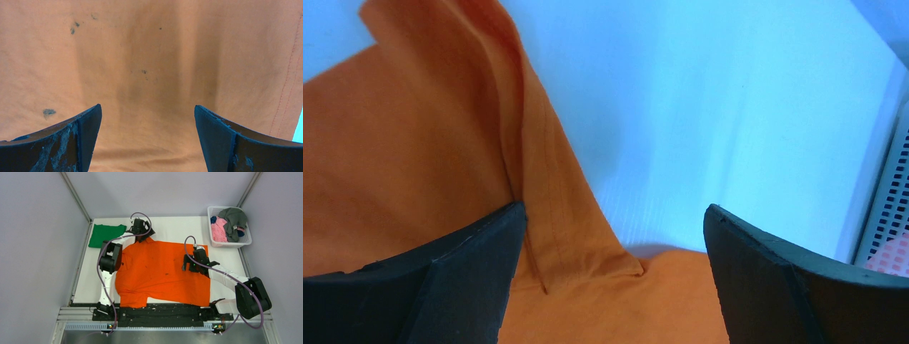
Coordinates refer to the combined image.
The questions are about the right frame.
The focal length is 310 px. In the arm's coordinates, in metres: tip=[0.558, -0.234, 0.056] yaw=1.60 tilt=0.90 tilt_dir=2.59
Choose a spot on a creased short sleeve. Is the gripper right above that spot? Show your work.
Creased short sleeve: at (547, 185)
Spot straight below the gripper: (585, 201)
Gap right in the picture ≈ -0.023 m
Gap up in the picture ≈ 0.011 m
Picture right, in the arm's axes = (cos(yaw), sin(yaw)) = (cos(1.60), sin(1.60)) = (-0.029, 1.000)
Picture up, in the arm's axes = (-sin(yaw), cos(yaw)) = (-1.000, -0.029)
Move = gap right * picture right + gap up * picture up = -0.023 * (-0.029, 1.000) + 0.011 * (-1.000, -0.029) = (-0.010, -0.023) m
New position = tip + move = (0.558, -0.234) + (-0.010, -0.023) = (0.548, -0.257) m
Distance to move = sqrt((-0.010)^2 + (-0.023)^2) = 0.025 m
Lined up (within 0.02 m)? 0.025 >= 0.02, so no
